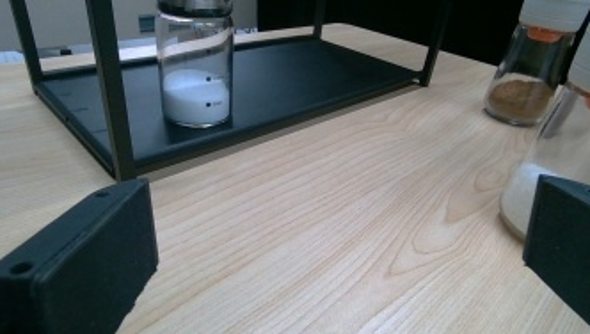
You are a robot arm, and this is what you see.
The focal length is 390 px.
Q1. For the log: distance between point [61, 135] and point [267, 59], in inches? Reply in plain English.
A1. approx 10.6 in

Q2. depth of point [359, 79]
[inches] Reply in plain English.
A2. Point [359, 79] sits about 18.9 in away.

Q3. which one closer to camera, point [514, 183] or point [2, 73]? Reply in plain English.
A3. It's point [514, 183].

